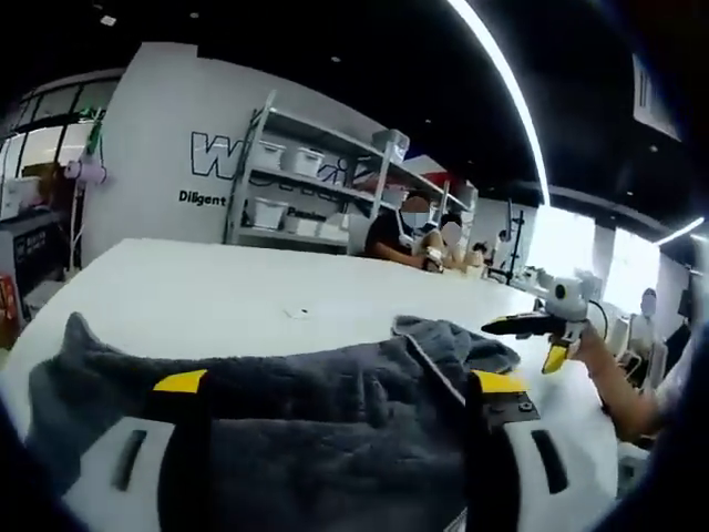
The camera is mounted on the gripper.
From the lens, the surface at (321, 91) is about 246 centimetres away.
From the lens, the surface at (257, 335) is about 29 centimetres away.
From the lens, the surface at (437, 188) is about 345 centimetres away.
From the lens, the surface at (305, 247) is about 289 centimetres away.
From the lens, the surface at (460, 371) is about 21 centimetres away.
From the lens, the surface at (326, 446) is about 13 centimetres away.
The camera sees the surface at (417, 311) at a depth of 53 centimetres.
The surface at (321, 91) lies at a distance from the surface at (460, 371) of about 337 centimetres.
